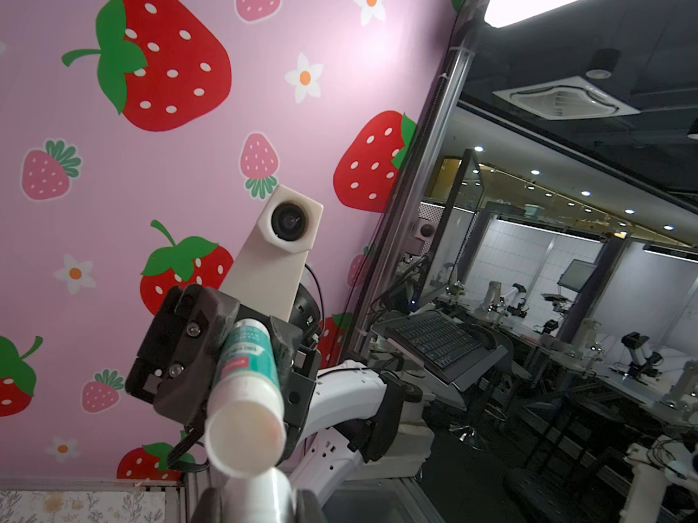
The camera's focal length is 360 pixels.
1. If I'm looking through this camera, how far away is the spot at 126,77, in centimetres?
48.3 cm
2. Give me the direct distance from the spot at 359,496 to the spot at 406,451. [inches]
6.1 in
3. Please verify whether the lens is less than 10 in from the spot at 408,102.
no
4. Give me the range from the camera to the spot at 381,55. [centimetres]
64.6 cm
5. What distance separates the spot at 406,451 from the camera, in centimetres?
88.3 cm
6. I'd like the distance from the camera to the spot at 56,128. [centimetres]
45.8 cm
